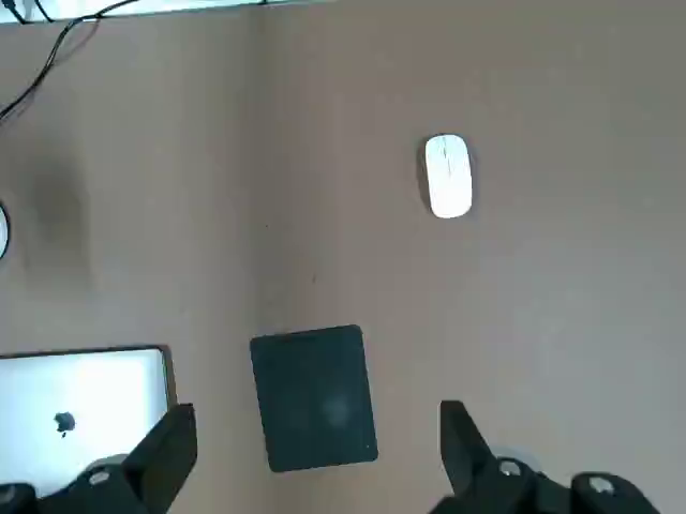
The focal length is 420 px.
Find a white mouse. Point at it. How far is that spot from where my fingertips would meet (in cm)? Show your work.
Where the fingertips would meet: pixel (321, 404), depth ~ 15.6 cm
White mouse: pixel (446, 155), depth ~ 55.3 cm
Forward = object depth - fingertip depth = 55.3 - 15.6 = 39.7 cm
Right of the fingertips ~ 14.5 cm
Down from the fingertips ~ -19.2 cm
Straight-line distance = sqrt(forward**2 + right**2 + down**2) = sqrt(39.7**2 + 14.5**2 + (-19.2)**2) = 46.4 cm
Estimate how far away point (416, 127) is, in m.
0.570
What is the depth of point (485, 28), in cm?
55.7
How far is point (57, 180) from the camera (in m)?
0.586
